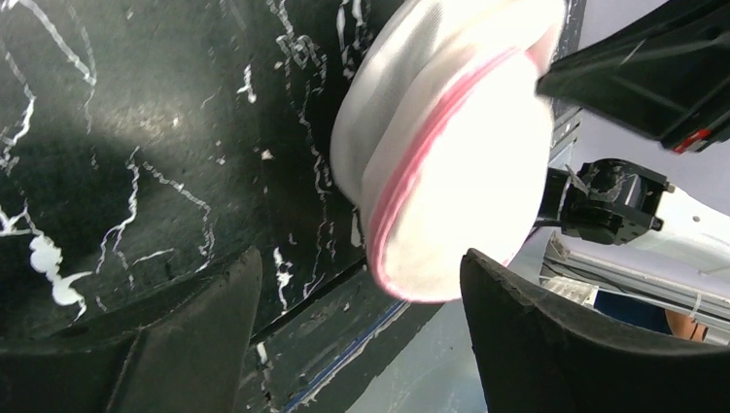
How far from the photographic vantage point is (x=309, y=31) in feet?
0.677

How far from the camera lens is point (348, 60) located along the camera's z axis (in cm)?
23.4

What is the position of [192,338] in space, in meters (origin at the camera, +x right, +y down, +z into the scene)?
(-0.037, 0.029, 0.091)

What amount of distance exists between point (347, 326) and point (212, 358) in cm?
21.3

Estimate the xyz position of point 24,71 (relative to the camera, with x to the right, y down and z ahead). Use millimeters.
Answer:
(-102, -41, 124)

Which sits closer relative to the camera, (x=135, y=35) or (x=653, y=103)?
(x=135, y=35)

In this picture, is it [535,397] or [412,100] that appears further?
[412,100]

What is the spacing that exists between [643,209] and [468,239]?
11.69 inches

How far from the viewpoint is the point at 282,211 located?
0.736ft

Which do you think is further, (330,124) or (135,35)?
(330,124)

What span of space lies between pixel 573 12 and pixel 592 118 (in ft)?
0.727

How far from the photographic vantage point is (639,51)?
0.707ft

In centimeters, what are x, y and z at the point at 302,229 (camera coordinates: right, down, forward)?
(-3.5, 1.3, 24.0)

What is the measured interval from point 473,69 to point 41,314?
190 millimetres

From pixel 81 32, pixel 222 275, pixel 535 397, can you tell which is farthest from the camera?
pixel 81 32

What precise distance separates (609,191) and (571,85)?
24.4cm

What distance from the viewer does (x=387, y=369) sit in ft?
1.239

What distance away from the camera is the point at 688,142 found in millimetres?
235

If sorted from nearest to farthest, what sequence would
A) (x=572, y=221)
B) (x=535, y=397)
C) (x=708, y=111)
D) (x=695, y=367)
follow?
(x=695, y=367), (x=535, y=397), (x=708, y=111), (x=572, y=221)

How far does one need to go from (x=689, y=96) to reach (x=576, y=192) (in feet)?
0.797

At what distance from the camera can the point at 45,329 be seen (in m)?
0.147

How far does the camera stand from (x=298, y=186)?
0.229 metres

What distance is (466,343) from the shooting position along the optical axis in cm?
54.9
